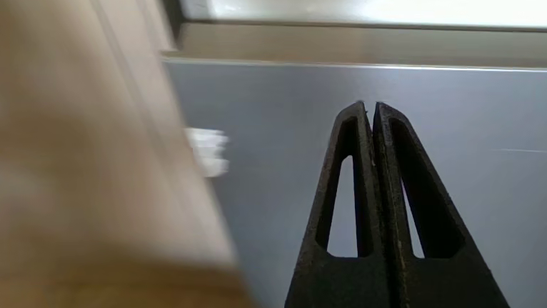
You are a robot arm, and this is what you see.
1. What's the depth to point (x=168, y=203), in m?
0.827 m
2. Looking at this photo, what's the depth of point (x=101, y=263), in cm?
107.5 cm
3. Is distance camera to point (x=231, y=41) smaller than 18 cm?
no
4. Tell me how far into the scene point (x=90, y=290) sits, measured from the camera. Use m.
1.189 m
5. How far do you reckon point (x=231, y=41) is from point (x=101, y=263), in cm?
79.0 cm
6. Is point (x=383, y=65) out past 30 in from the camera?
no
